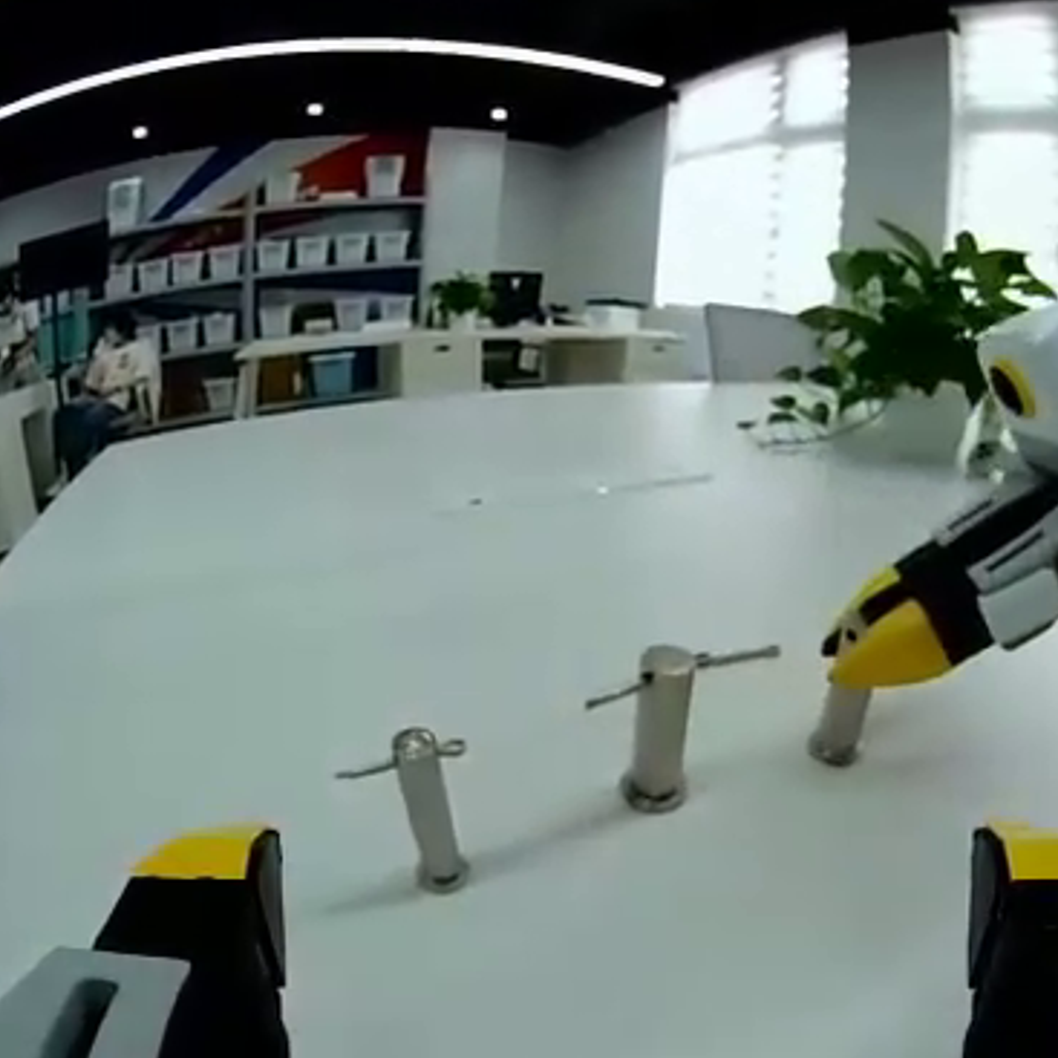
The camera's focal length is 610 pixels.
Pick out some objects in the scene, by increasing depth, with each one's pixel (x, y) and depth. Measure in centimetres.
green potted plant: [906, 318]; 73.9 cm
white office desk: [416, 361]; 262.8 cm
green potted plant: [456, 298]; 306.4 cm
white storage bin: [217, 330]; 384.2 cm
white storage bin: [309, 252]; 395.2 cm
white storage bin: [272, 318]; 401.7 cm
white storage bin: [384, 174]; 404.1 cm
white storage bin: [350, 249]; 410.6 cm
white storage bin: [390, 246]; 428.0 cm
white storage bin: [353, 315]; 431.5 cm
white storage bin: [399, 309]; 447.4 cm

